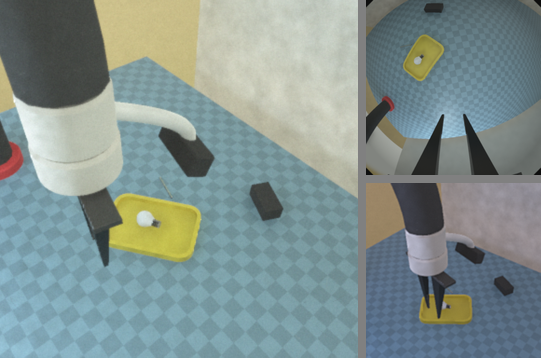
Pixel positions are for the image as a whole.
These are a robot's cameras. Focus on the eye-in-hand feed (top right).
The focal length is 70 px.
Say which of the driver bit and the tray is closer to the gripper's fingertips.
the tray
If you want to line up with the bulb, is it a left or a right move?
left
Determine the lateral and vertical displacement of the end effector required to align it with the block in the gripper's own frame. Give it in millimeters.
left: 61 mm / up: 281 mm
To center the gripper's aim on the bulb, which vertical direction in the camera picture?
up
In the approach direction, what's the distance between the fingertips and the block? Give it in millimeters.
122 mm
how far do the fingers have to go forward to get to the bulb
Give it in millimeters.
122 mm
